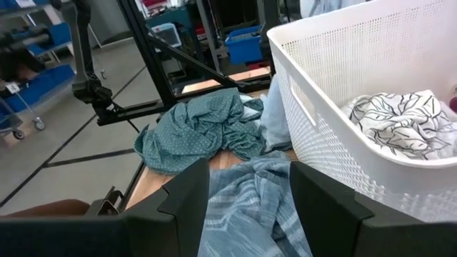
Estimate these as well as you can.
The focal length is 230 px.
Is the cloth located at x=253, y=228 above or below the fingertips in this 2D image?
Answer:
below
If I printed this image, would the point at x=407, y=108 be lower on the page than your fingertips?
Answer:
no
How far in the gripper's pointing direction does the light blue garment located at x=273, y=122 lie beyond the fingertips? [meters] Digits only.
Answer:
0.333
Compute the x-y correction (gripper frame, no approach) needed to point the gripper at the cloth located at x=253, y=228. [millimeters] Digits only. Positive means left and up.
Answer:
-14, -129
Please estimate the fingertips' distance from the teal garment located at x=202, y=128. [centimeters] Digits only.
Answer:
39.5
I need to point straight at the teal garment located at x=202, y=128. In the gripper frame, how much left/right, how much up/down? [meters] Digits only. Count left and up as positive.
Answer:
0.070, -0.115
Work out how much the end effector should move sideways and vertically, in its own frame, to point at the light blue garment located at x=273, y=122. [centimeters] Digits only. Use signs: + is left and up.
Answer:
-7.5, -8.9
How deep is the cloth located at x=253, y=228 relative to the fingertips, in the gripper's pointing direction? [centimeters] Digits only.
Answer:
9.8
